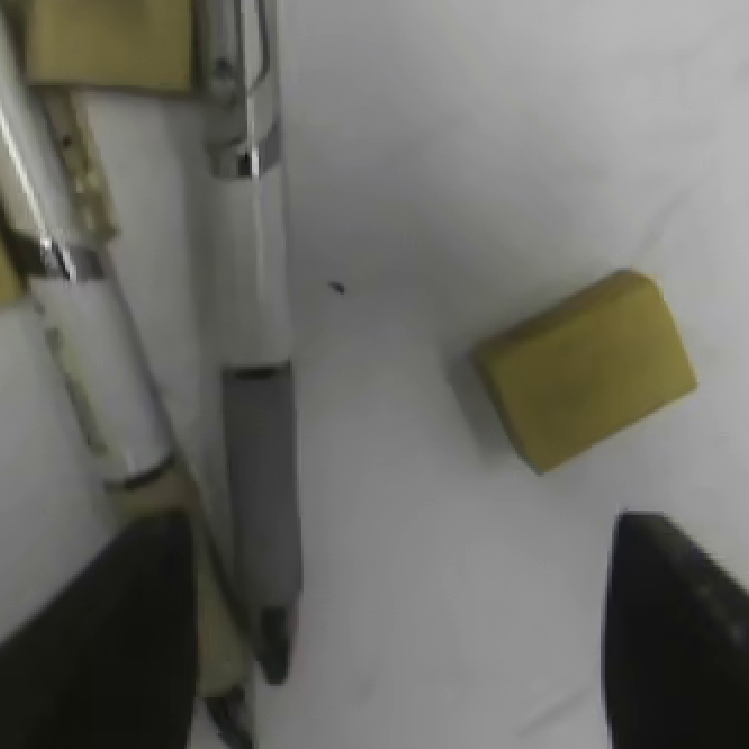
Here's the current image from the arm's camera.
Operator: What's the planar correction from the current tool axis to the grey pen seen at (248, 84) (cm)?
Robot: 2.2 left, 4.6 up
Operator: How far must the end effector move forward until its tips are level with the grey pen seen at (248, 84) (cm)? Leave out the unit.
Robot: 6.6
